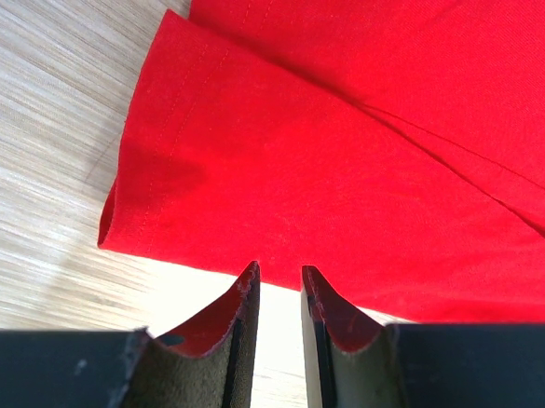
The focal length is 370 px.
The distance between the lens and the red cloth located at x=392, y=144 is 160 millimetres.
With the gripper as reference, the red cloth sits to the right.
